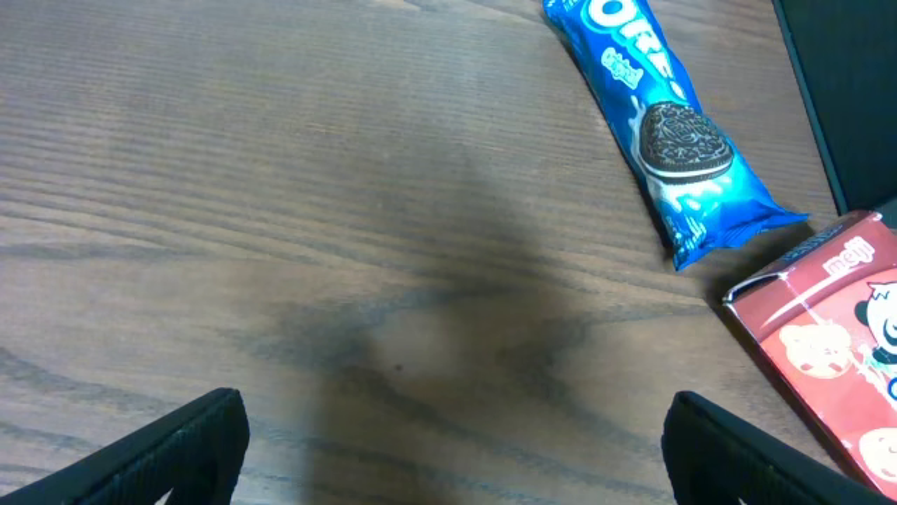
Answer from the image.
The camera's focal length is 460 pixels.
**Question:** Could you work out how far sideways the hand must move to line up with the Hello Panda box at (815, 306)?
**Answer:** It's 0.14 meters right.

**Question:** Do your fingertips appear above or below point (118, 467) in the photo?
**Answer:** In the photo, the fingertips are above point (118, 467).

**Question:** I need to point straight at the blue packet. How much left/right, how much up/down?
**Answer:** It needs 0.11 meters right and 0.01 meters up.

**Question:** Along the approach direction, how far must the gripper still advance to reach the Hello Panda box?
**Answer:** About 0.08 meters along the axis.

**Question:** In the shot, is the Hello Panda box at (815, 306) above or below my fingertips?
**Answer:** The Hello Panda box at (815, 306) appears above the fingertips in the shot.

